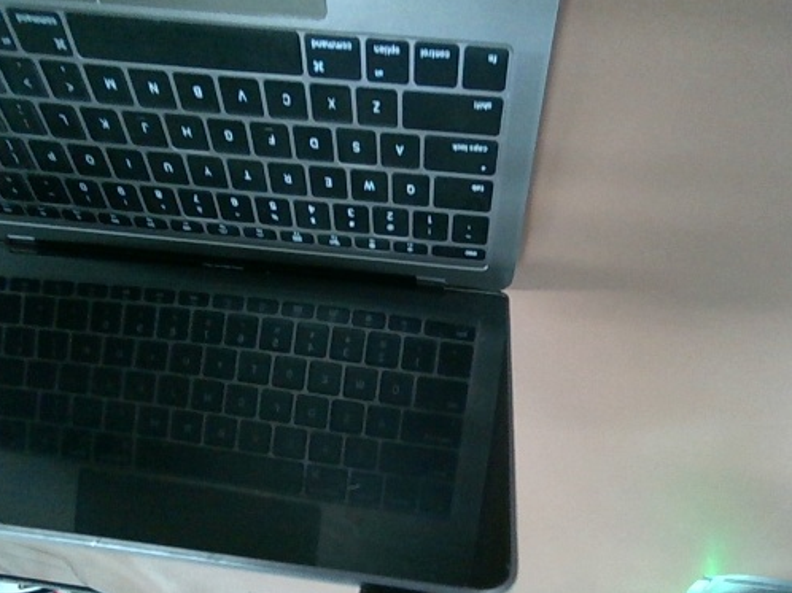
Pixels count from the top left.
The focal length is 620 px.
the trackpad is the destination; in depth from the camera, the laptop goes closer
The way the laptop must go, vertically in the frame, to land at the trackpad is down.
